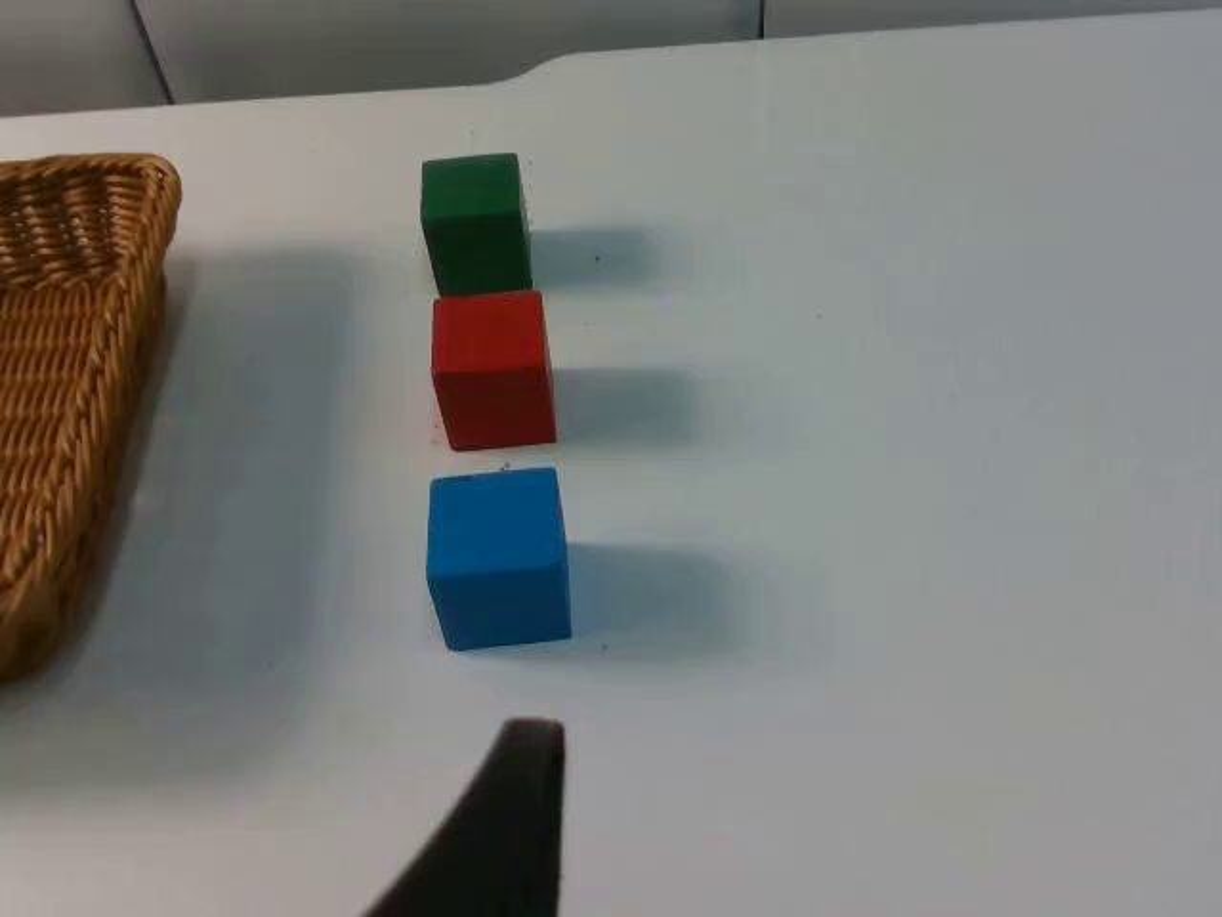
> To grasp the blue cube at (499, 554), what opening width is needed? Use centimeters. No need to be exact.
5 cm
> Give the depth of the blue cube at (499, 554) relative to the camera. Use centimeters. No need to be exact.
41 cm
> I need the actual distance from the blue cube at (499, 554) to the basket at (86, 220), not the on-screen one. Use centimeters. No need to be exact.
32 cm
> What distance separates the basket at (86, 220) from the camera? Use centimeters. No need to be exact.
58 cm
